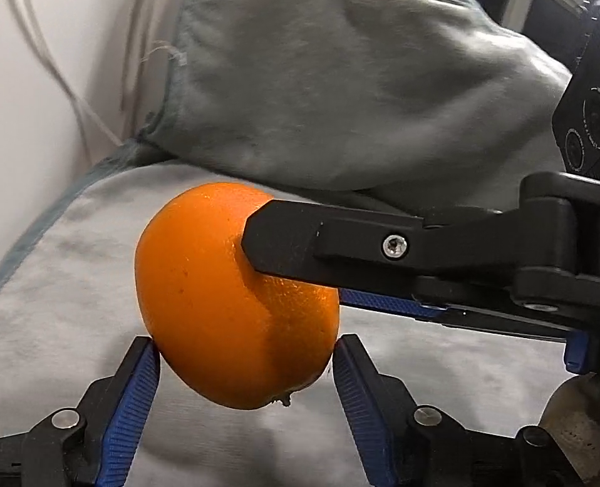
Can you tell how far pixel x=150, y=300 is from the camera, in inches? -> 4.1
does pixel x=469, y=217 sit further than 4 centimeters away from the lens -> Yes
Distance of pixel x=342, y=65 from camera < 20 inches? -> Yes
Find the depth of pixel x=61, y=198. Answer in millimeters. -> 230
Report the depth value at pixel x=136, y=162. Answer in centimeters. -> 28.4
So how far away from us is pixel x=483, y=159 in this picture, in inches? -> 12.6
